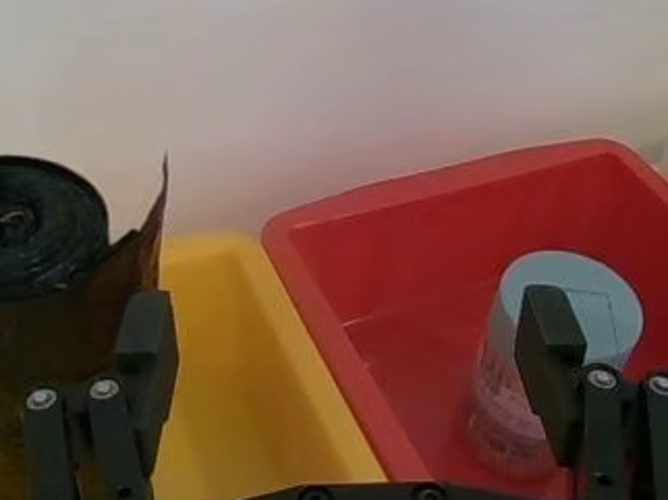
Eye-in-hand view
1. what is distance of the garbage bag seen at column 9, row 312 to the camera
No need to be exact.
About 16 cm.
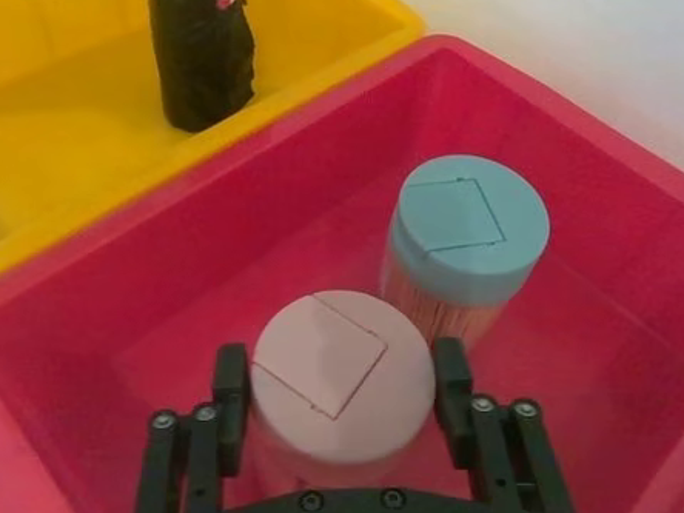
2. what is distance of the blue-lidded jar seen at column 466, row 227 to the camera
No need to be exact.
About 20 cm.
